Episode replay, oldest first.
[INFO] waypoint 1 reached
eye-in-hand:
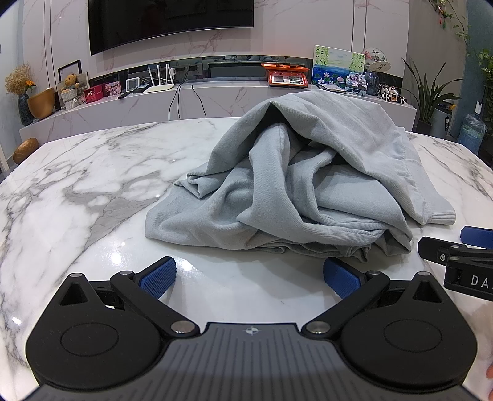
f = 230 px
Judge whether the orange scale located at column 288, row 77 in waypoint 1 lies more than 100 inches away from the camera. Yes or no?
no

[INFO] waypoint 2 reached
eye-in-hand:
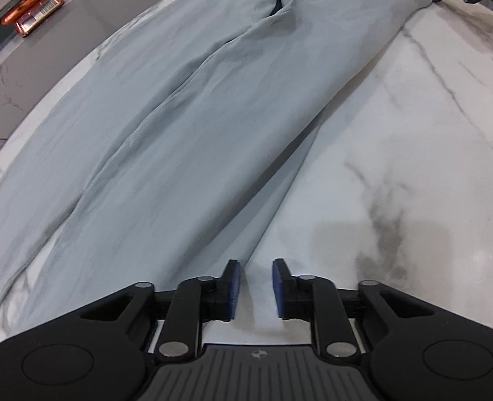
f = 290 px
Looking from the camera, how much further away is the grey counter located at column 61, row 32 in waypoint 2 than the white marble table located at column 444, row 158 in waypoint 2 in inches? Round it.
28 inches

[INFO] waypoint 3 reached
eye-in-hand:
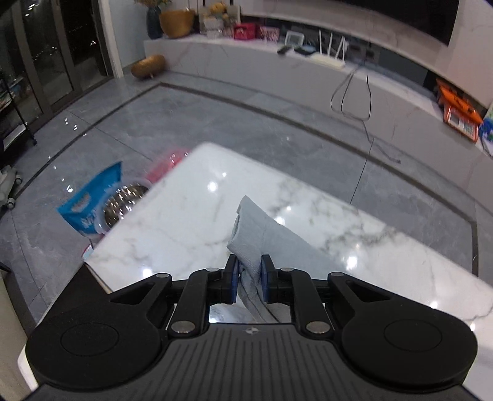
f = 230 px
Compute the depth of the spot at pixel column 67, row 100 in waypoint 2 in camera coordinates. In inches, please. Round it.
11 inches

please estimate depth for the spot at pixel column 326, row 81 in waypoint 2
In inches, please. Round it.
8 inches

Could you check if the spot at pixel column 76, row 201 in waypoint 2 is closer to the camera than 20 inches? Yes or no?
yes

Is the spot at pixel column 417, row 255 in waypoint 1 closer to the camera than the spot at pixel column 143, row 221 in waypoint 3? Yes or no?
yes

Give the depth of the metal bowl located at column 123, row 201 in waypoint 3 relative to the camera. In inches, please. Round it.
18 inches

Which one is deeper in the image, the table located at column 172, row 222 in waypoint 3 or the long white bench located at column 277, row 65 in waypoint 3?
the long white bench

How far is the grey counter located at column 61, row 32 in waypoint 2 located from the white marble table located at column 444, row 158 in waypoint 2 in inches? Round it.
56 inches

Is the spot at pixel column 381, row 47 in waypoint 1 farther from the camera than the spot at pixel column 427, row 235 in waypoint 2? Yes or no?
yes

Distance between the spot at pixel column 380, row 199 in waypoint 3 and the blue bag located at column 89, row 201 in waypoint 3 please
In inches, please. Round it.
41 inches

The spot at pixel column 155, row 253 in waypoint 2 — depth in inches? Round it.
7 inches

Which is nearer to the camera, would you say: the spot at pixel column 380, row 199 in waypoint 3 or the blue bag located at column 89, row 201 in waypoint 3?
the blue bag located at column 89, row 201 in waypoint 3

